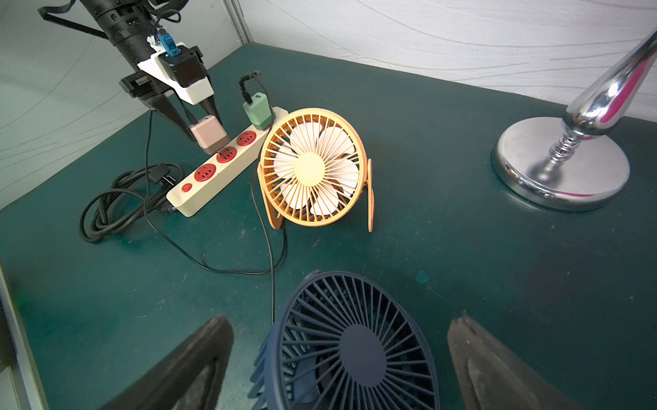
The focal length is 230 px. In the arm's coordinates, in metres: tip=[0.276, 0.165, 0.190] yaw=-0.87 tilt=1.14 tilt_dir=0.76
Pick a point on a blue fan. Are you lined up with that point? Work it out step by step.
Blue fan: at (345, 355)
Spot straight below the gripper: (350, 358)
Gap right in the picture: about -0.004 m
Gap up in the picture: about 0.002 m
Picture right, in the arm's axes = (cos(yaw), sin(yaw)) = (cos(-0.87), sin(-0.87)) = (0.645, -0.764)
Picture up, in the arm's axes = (-sin(yaw), cos(yaw)) = (0.764, 0.645)
Move = gap right * picture right + gap up * picture up = -0.004 * (0.645, -0.764) + 0.002 * (0.764, 0.645) = (-0.001, 0.004) m
Goal = tip + move = (0.276, 0.165) + (-0.001, 0.004) = (0.275, 0.169) m
Distance to move = sqrt((-0.001)^2 + 0.004^2) = 0.004 m
Lined up (within 0.02 m)? 0.004 < 0.02, so yes
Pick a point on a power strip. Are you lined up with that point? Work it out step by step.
Power strip: at (213, 175)
Spot straight below the gripper: (350, 358)
Gap right in the picture: about -0.228 m
Gap up in the picture: about 0.251 m
Picture right, in the arm's axes = (cos(yaw), sin(yaw)) = (cos(-0.87), sin(-0.87)) = (0.645, -0.764)
Picture up, in the arm's axes = (-sin(yaw), cos(yaw)) = (0.764, 0.645)
Move = gap right * picture right + gap up * picture up = -0.228 * (0.645, -0.764) + 0.251 * (0.764, 0.645) = (0.045, 0.336) m
Goal = tip + move = (0.276, 0.165) + (0.045, 0.336) = (0.321, 0.501) m
Distance to move = sqrt(0.045^2 + 0.336^2) = 0.339 m
Lined up (within 0.02 m)? 0.339 >= 0.02, so no
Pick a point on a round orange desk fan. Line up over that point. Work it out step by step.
Round orange desk fan: at (316, 165)
Spot straight below the gripper: (350, 358)
Gap right in the picture: about -0.037 m
Gap up in the picture: about 0.189 m
Picture right, in the arm's axes = (cos(yaw), sin(yaw)) = (cos(-0.87), sin(-0.87)) = (0.645, -0.764)
Picture up, in the arm's axes = (-sin(yaw), cos(yaw)) = (0.764, 0.645)
Move = gap right * picture right + gap up * picture up = -0.037 * (0.645, -0.764) + 0.189 * (0.764, 0.645) = (0.121, 0.150) m
Goal = tip + move = (0.276, 0.165) + (0.121, 0.150) = (0.397, 0.315) m
Distance to move = sqrt(0.121^2 + 0.150^2) = 0.193 m
Lined up before moving (within 0.02 m)? 0.193 >= 0.02, so no
